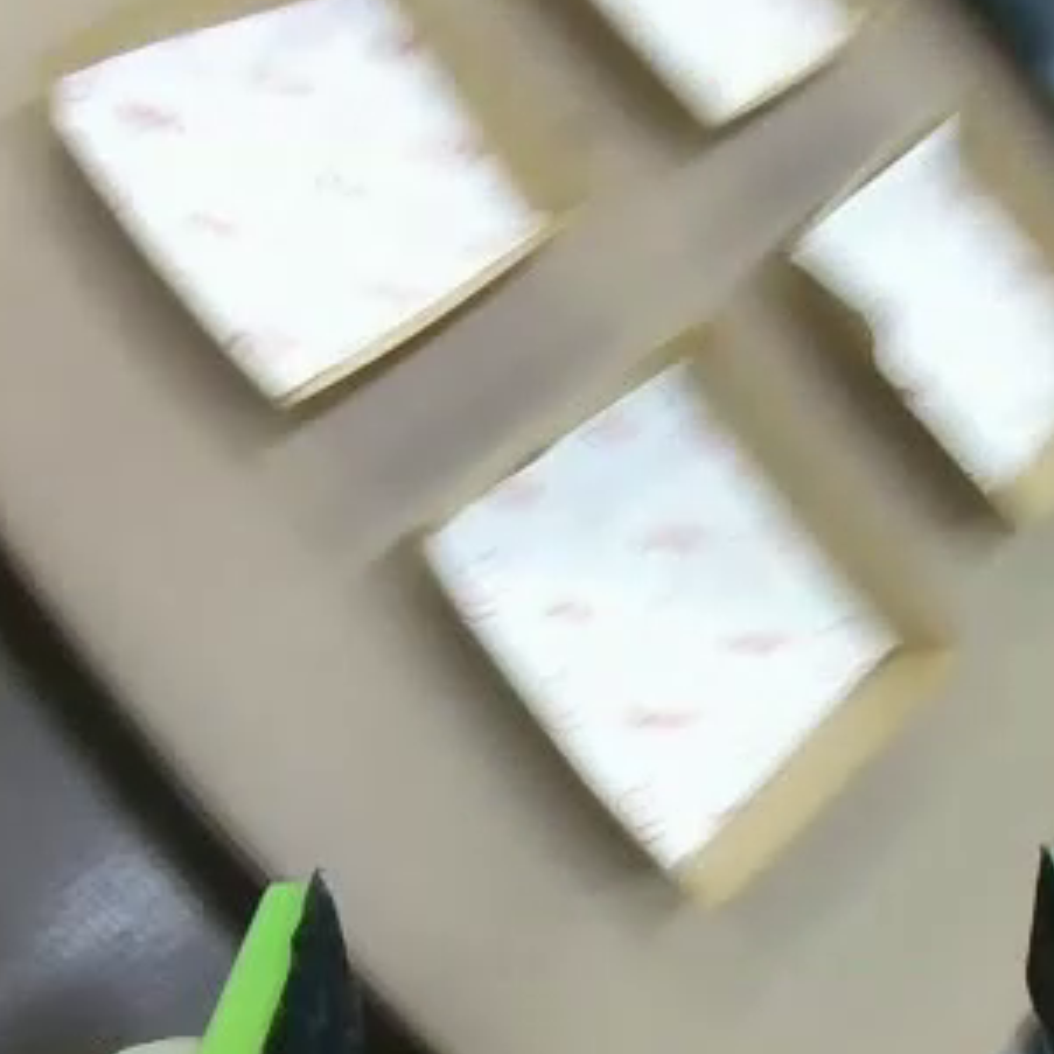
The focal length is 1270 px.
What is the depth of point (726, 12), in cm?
51.7
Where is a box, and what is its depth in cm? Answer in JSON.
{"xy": [716, 677], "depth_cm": 41.8}
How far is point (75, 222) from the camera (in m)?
0.367
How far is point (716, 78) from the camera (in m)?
0.500
